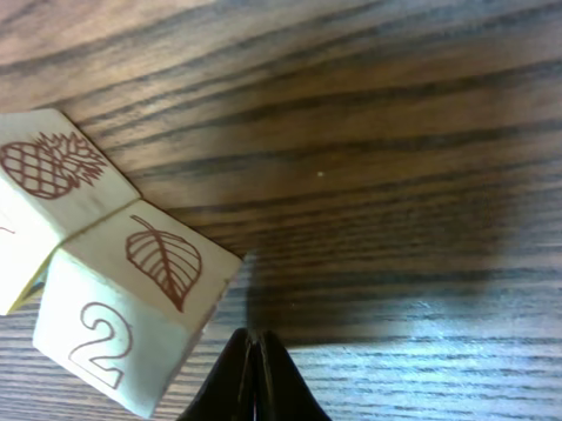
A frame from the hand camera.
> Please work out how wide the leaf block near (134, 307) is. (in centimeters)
About 3.1 centimeters, judging by the image.
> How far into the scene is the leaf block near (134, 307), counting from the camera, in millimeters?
I'd estimate 69 millimeters.
